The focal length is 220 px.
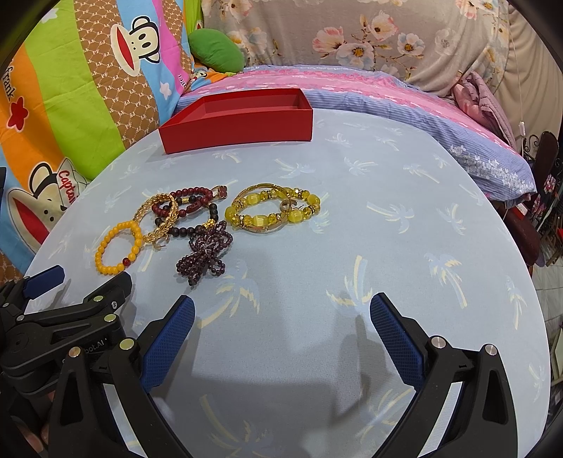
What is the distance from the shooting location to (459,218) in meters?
0.19

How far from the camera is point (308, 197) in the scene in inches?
8.12

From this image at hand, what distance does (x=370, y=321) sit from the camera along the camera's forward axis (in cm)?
12.6

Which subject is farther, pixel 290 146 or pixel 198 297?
pixel 290 146

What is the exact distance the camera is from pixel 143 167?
0.29m

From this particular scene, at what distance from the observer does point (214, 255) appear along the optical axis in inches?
6.23

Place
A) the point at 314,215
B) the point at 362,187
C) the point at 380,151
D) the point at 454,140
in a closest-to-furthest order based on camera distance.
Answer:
the point at 314,215, the point at 362,187, the point at 380,151, the point at 454,140

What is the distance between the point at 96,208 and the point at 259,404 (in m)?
0.31

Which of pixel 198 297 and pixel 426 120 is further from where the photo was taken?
pixel 426 120

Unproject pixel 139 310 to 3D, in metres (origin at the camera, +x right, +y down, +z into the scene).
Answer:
(-0.108, 0.055, 0.132)

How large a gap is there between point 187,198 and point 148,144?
0.892 ft

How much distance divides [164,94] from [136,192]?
411 mm

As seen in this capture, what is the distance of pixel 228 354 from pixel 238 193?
15.5 centimetres

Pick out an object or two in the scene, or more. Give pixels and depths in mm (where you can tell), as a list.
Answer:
- blue cloth (352, 211): 196 mm
- yellow bracelets (273, 210)
- purple beads (208, 252): 154 mm

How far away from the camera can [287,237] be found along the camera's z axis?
17.7 centimetres

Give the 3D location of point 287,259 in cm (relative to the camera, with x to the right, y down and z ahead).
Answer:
(0.4, 1.7, 16.2)

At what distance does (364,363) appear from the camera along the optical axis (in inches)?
4.22

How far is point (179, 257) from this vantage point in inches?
6.55
